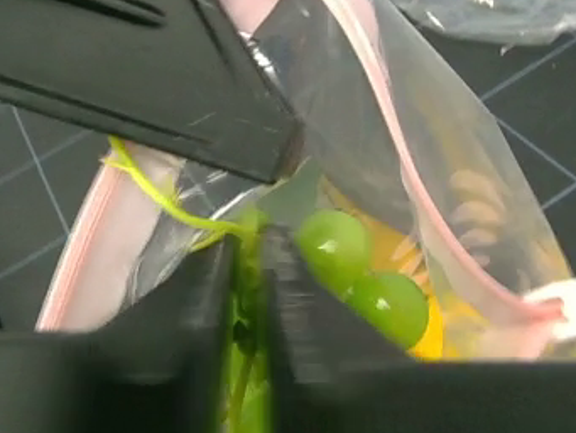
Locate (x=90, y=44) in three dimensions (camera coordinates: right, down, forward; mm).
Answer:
(-38, -33, 124)

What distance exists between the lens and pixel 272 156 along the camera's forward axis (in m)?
0.125

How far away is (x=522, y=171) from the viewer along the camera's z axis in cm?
47.3

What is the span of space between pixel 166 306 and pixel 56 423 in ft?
0.193

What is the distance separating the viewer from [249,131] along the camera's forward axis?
12.5cm

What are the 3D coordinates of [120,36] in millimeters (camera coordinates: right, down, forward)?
(-32, -34, 123)

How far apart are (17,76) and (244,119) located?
0.148 ft

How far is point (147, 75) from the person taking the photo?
12.4cm

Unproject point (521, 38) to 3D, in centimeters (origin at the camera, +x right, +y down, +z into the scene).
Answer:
(18.9, -14.5, 53.6)

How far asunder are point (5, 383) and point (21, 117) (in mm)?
655

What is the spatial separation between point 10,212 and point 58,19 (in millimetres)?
479

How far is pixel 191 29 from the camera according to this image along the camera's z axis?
4.84 inches

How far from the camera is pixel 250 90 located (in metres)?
0.124

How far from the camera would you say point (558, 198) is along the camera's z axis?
454mm

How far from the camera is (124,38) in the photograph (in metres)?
0.123

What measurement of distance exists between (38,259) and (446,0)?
40.9 centimetres

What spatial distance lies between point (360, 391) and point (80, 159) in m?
0.575

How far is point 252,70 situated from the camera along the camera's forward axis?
0.124 m
